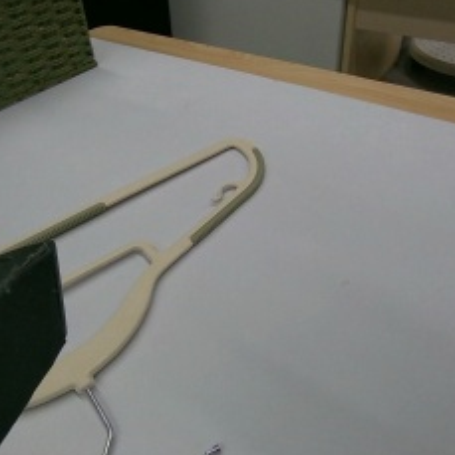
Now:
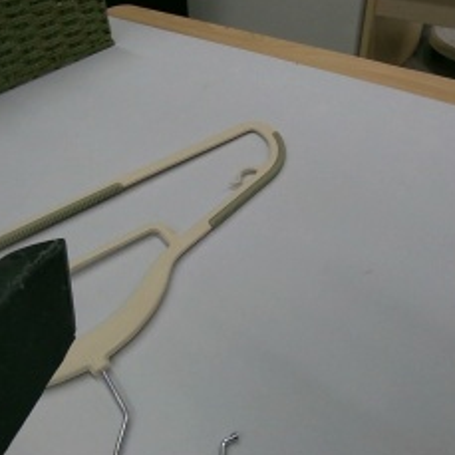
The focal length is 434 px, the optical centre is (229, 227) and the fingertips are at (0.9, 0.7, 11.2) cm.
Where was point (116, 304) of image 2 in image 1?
[100, 323]
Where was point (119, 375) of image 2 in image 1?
[104, 393]
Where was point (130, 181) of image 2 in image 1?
[112, 201]
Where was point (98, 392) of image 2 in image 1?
[82, 410]
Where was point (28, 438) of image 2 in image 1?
out of view
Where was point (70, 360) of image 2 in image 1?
[54, 378]
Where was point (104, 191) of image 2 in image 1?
[87, 211]
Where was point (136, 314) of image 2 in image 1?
[120, 332]
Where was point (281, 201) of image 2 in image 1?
[261, 215]
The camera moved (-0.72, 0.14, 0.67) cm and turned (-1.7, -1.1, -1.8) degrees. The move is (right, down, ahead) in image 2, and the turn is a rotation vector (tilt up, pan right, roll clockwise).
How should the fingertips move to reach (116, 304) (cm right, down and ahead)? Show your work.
In image 1: (100, 323)
Lens distortion: small
Without the rotation = (100, 323) rotated by (1.7, 1.1, 1.8) degrees = (107, 305)
Disparity in x = 107 − 116 = -9 px, too small to triangulate
Estimated depth ≈ 24.2 cm
Right of the camera = (x − centre x) × depth ÷ focal length = (116 − 229) × 24.2 ÷ 434 = -6.3 cm
Down from the camera = (y − centre y) × depth ÷ focal length = (304 − 227) × 24.2 ÷ 434 = 4.3 cm
From the fingertips = (right, down, depth) − fingertips = (-6.3, 4.3, 24.2) − (0.9, 0.7, 11.2) = (-7.2, 3.6, 13.0) cm
Is that point where the fingertips would close? no
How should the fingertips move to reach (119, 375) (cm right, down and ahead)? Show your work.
In image 1: (104, 393)
Lens distortion: small, but the parallax is too slight for a reliable depth
Estimated depth ≈ 21.1 cm
Right of the camera = (x − centre x) × depth ÷ focal length = (119 − 229) × 21.1 ÷ 434 = -5.3 cm
Down from the camera = (y − centre y) × depth ÷ focal length = (375 − 227) × 21.1 ÷ 434 = 7.2 cm
From the fingertips = (right, down, depth) − fingertips = (-5.3, 7.2, 21.1) − (0.9, 0.7, 11.2) = (-6.2, 6.5, 9.9) cm
Is that point where the fingertips would close? no
